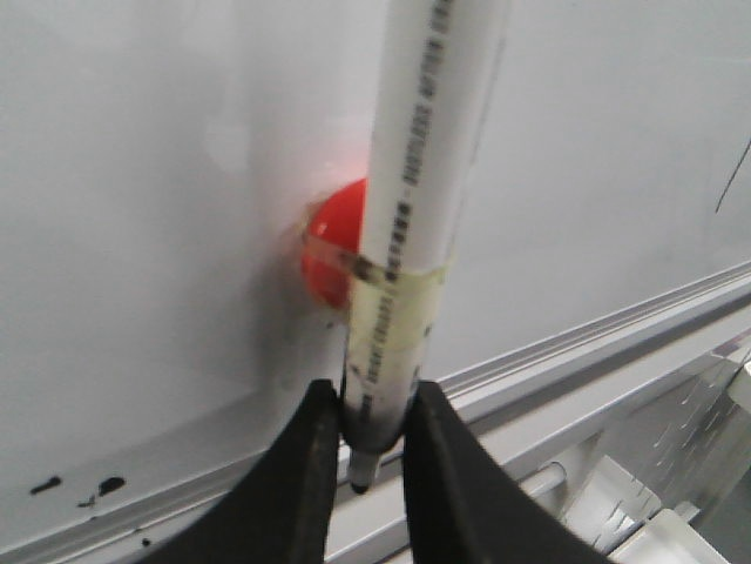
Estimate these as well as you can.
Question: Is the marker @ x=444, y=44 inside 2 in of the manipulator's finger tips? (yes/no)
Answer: No

